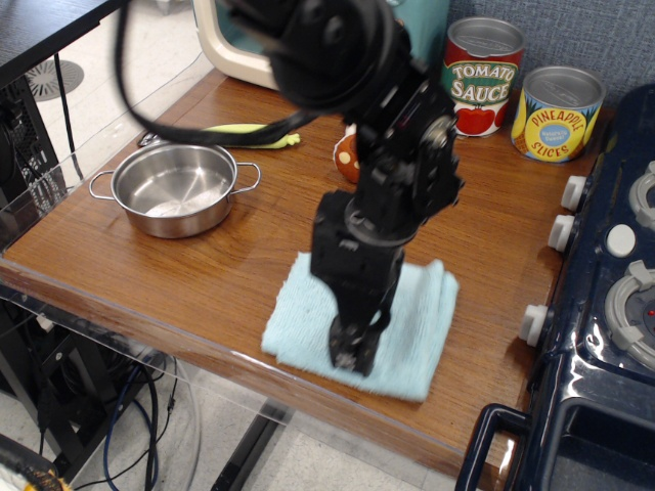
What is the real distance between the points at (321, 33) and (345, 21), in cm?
1.1
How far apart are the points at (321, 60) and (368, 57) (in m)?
0.017
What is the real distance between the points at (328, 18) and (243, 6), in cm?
2.6
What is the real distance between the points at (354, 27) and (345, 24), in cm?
0.5
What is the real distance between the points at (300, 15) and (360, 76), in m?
0.035
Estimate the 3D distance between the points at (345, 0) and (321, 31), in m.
0.012
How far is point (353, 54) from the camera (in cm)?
20.1
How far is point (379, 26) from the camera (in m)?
0.198
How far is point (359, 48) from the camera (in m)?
0.200
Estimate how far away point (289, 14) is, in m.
0.177
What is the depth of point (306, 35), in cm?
18.1
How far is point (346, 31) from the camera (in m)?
0.195
